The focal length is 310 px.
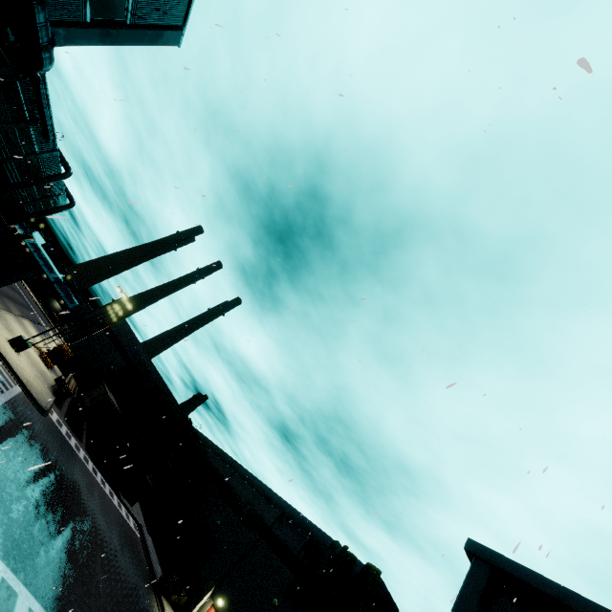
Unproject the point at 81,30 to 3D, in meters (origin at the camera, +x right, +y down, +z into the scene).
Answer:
(-8.87, -10.92, 12.11)

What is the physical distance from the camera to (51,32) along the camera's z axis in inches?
437

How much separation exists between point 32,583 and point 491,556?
71.2ft

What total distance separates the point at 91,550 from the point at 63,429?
14623 mm

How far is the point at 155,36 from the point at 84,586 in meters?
25.2

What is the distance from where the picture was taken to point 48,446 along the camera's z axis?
21016mm

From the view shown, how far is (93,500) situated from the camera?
22781 mm

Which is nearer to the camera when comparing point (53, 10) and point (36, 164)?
point (53, 10)

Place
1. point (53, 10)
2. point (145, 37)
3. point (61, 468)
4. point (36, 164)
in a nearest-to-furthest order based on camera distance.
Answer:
1. point (53, 10)
2. point (145, 37)
3. point (61, 468)
4. point (36, 164)

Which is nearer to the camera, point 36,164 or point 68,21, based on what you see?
point 68,21

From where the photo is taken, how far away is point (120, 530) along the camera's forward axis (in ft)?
81.1

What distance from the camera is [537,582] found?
51.1ft

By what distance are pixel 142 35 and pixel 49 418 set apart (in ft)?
92.6

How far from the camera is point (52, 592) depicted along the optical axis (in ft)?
37.4

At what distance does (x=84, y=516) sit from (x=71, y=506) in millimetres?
1601

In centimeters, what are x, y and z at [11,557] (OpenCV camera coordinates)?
(-1012, 864, 1053)

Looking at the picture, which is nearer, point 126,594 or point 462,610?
point 462,610

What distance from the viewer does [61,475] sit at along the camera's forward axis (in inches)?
782

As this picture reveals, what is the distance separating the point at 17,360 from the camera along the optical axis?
26.1m

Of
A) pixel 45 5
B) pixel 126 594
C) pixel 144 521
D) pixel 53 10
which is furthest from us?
pixel 144 521

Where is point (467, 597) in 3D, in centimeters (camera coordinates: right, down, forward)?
(873, 1578, 1658)

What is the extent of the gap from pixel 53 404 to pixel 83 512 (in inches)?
583

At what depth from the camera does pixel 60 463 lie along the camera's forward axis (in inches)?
834
